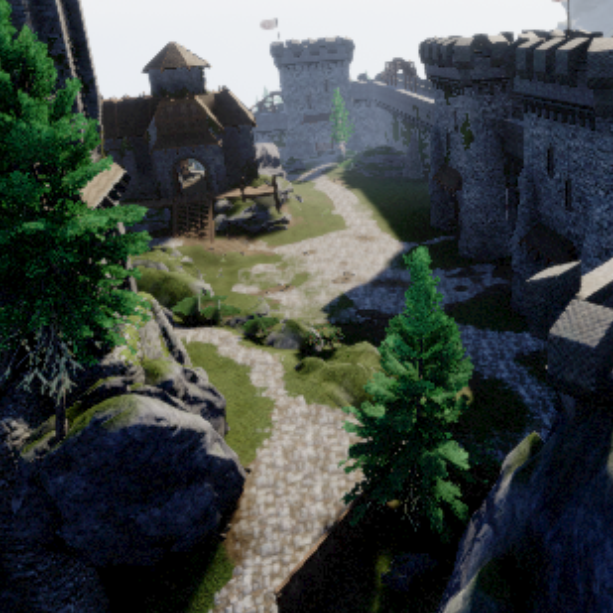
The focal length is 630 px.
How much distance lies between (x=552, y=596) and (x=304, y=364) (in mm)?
19933

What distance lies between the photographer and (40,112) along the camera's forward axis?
16.7 metres

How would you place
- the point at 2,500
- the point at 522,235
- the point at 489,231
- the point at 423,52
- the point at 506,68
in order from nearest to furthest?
the point at 2,500
the point at 506,68
the point at 522,235
the point at 489,231
the point at 423,52

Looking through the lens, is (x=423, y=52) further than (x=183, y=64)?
No

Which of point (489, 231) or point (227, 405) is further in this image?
point (489, 231)

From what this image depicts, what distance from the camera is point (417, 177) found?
77.1m

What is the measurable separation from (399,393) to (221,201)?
41.7 meters

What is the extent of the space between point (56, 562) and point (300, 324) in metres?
17.2

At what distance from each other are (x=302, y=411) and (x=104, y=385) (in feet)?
32.9

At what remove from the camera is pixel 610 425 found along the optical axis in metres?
14.8

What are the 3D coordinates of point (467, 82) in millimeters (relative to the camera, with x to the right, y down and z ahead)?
(12155, -17041, 45051)

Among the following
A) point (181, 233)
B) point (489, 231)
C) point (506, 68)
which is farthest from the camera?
point (181, 233)

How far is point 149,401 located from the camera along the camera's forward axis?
2199cm

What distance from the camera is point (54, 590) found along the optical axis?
23941 mm

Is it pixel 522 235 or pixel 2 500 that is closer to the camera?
pixel 2 500

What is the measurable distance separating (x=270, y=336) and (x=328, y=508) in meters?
14.0

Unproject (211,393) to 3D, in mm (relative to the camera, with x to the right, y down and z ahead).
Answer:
(-3608, 3362, 28412)

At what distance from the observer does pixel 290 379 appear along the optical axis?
32988mm

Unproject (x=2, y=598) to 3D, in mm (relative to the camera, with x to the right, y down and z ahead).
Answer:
(-8815, 8562, 23261)

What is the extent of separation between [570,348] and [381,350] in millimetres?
8376

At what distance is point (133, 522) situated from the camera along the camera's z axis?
22.9 meters

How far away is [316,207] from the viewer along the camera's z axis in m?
68.8

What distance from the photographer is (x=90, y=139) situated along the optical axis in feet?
61.1
